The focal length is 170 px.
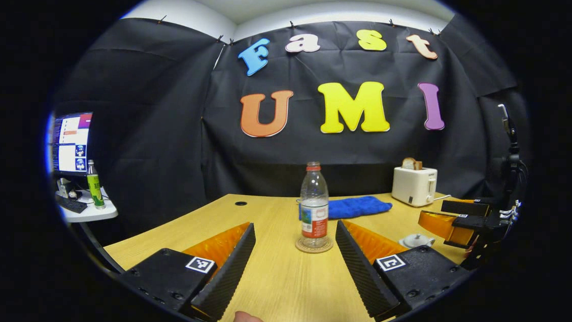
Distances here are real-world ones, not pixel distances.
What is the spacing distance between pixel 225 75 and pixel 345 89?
75.1 cm

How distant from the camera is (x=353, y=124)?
69.5cm

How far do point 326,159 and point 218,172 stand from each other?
591 millimetres

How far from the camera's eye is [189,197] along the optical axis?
2.502 ft

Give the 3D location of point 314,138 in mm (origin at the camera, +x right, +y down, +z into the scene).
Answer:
(132, -120, 740)

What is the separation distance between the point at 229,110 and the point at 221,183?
0.47 m

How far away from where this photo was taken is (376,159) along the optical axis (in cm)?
67.7

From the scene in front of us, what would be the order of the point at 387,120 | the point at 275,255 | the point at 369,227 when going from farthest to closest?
the point at 387,120 → the point at 369,227 → the point at 275,255

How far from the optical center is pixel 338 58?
0.71 meters

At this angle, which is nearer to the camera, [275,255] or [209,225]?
[275,255]

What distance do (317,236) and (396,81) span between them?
92.9cm

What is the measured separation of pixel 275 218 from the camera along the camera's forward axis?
503 mm

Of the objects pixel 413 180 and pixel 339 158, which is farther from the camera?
pixel 339 158

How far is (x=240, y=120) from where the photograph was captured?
842 mm

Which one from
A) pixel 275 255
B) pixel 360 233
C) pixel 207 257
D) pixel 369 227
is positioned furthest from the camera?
pixel 369 227

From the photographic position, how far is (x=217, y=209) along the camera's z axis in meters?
0.57

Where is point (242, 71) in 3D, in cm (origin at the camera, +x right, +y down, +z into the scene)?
(-28.7, -63.8, 85.5)

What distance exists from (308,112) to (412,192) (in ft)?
2.02

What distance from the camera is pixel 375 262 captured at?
0.205 ft

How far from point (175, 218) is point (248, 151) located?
58.4 cm

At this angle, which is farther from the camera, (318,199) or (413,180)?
(413,180)

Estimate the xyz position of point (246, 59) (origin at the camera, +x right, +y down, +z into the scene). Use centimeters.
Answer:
(-28.2, -77.2, 86.8)

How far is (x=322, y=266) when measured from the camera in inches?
9.36
